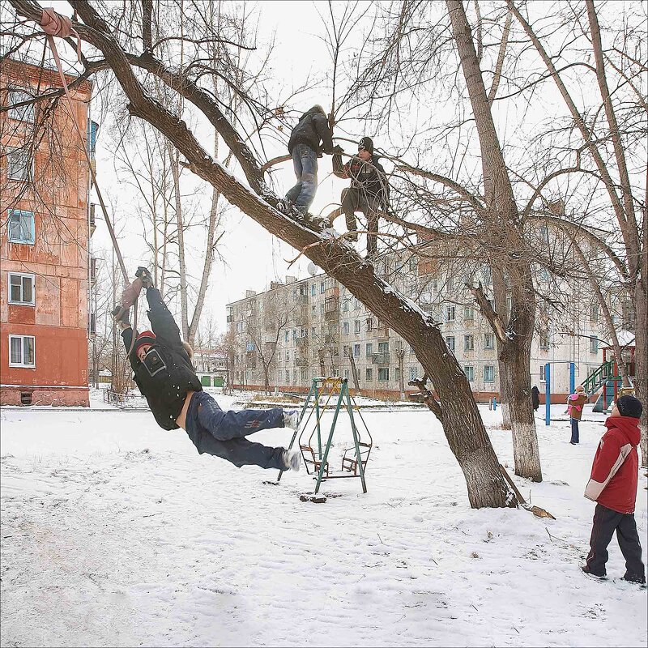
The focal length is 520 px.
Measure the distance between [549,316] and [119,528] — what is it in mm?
5880

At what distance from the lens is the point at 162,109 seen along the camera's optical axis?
4090 mm

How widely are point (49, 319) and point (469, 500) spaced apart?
12.4 metres

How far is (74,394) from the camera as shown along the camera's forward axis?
49.4 ft

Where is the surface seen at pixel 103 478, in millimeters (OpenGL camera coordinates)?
(-3469, -2425, -8227)

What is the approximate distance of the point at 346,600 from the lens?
4.28 m

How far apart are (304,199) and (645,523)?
5267 mm

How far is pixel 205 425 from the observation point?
2826mm

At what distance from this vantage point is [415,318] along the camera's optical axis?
536cm

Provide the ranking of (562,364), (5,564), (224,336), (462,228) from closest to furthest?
(462,228)
(5,564)
(224,336)
(562,364)

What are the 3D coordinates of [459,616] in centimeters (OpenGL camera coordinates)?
(103, -222, -398)

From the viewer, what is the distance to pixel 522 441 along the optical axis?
7352mm

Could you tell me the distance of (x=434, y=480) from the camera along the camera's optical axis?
782 cm

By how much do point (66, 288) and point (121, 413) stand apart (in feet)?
13.8

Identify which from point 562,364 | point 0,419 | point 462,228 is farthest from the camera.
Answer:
point 562,364

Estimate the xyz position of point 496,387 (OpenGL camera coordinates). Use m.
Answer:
(9.00, -3.32, -27.36)

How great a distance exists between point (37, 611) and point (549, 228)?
19.0 feet

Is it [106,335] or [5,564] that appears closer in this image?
[5,564]

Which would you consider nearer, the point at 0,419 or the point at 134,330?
the point at 134,330

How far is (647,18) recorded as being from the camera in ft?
19.8

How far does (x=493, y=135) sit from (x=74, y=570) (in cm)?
656

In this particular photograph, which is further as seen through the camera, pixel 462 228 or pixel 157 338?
pixel 462 228

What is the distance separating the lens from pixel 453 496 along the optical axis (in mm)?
6715
